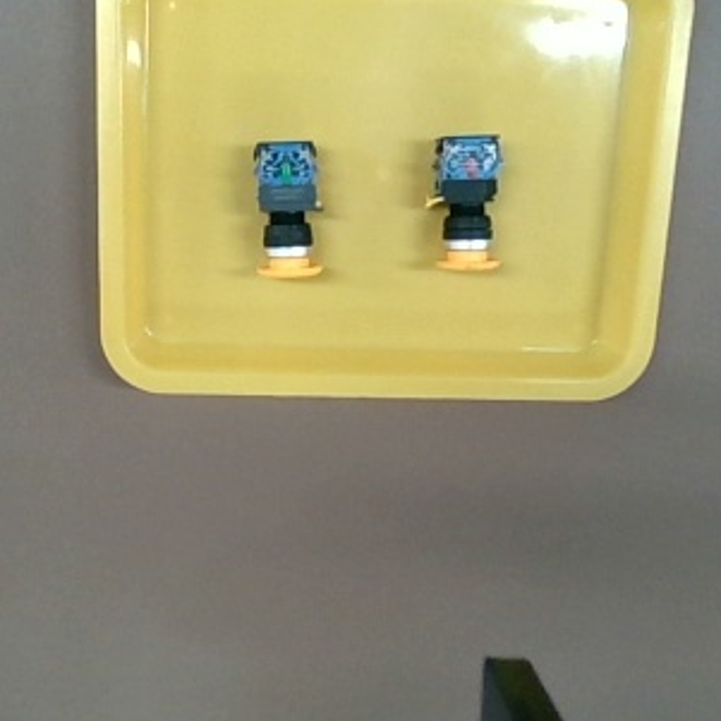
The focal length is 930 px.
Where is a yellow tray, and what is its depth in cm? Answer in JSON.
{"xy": [365, 44], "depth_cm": 54.2}
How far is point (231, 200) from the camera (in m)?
0.559
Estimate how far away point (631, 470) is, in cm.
60.3
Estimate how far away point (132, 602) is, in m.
0.612
